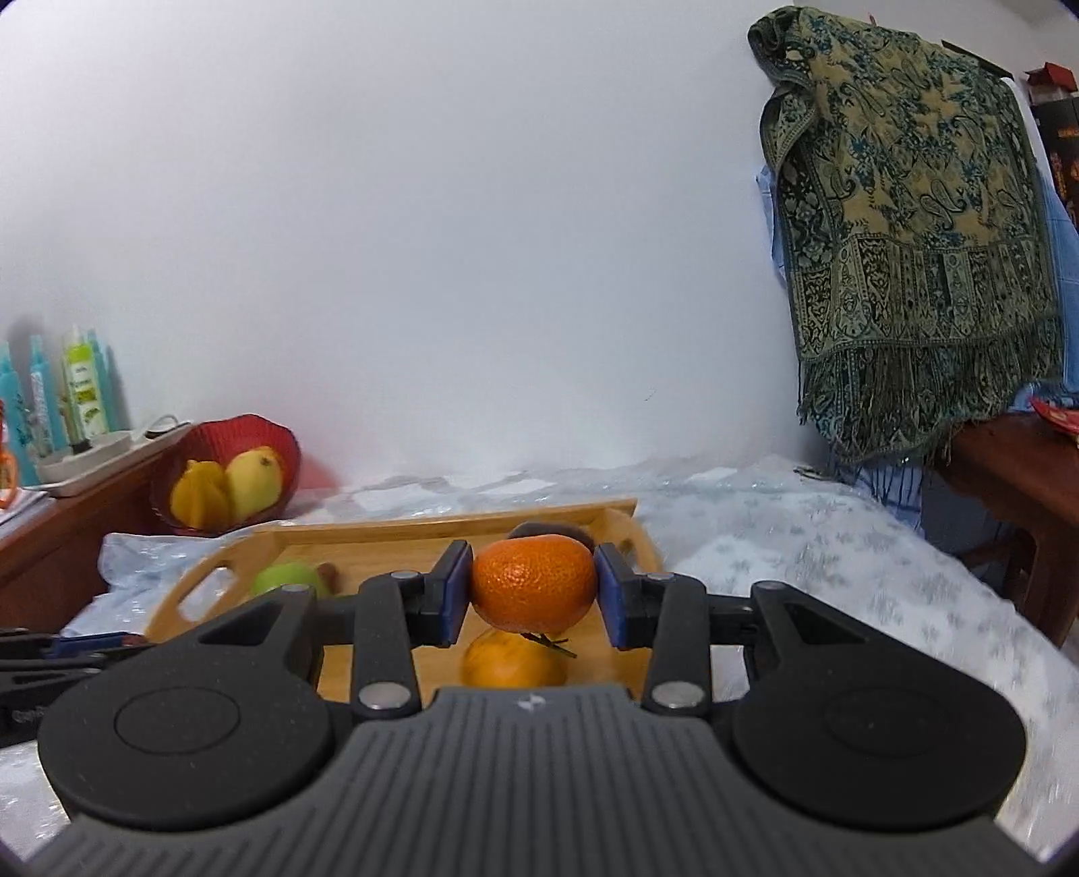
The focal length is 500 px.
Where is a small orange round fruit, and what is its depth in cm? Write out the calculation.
Pixel: (533, 583)
Endpoints: (471, 584), (595, 584)
Size in pixels = 595 - 471 = 124 px
Real size ≈ 3.0 cm
Depth = focal length × real size / size in pixels = 500 × 3.0 / 124 = 12.1 cm
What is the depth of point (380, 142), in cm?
59.3
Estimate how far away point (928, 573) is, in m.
0.29
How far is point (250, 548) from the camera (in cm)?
41.0
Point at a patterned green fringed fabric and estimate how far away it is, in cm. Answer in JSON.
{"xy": [908, 196], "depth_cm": 49.7}
